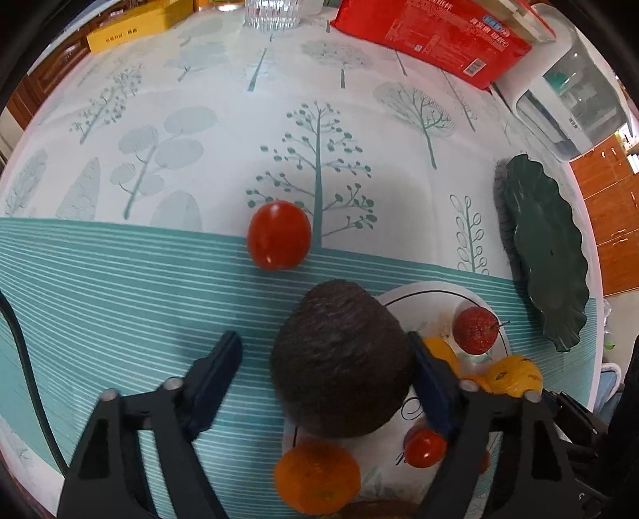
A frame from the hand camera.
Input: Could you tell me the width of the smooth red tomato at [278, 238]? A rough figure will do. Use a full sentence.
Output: The width of the smooth red tomato at [278, 238] is 0.03 meters.
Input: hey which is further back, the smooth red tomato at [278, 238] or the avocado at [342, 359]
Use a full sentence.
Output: Between the smooth red tomato at [278, 238] and the avocado at [342, 359], the greater distance from the camera belongs to the smooth red tomato.
